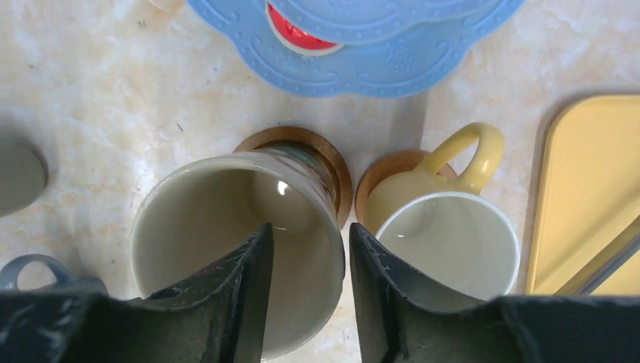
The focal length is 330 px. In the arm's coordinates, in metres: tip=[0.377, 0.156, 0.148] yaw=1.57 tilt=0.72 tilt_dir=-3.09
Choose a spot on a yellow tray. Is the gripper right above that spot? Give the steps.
Yellow tray: pixel (589, 181)
Going straight down, the gripper lands at: (320, 184)
Gap right in the image ≈ 0.223 m
Gap up in the image ≈ 0.005 m
Image right, in the arm's axes = (cos(yaw), sin(yaw)) = (cos(1.57), sin(1.57)) = (0.001, 1.000)
Image up, in the arm's axes = (-sin(yaw), cos(yaw)) = (-1.000, 0.001)
Move = gap right · image right + gap up · image up = 0.223 · (0.001, 1.000) + 0.005 · (-1.000, 0.001) = (-0.005, 0.223) m
Goal = tip + move = (0.377, 0.156) + (-0.005, 0.223) = (0.372, 0.379) m
Distance to move = √((-0.005)² + 0.223²) = 0.223 m
Lined up (within 0.02 m)? 0.223 ≥ 0.02, so no
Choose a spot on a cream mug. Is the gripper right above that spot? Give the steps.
Cream mug: pixel (210, 208)
Going straight down, the gripper lands at: (320, 184)
Gap right in the image ≈ -0.061 m
Gap up in the image ≈ 0.000 m
Image right, in the arm's axes = (cos(yaw), sin(yaw)) = (cos(1.57), sin(1.57)) = (0.001, 1.000)
Image up, in the arm's axes = (-sin(yaw), cos(yaw)) = (-1.000, 0.001)
Move = gap right · image right + gap up · image up = -0.061 · (0.001, 1.000) + 0.000 · (-1.000, 0.001) = (0.000, -0.061) m
Goal = tip + move = (0.377, 0.156) + (0.000, -0.061) = (0.377, 0.095) m
Distance to move = √(0.000² + (-0.061)²) = 0.061 m
Lined up (within 0.02 m)? 0.061 ≥ 0.02, so no
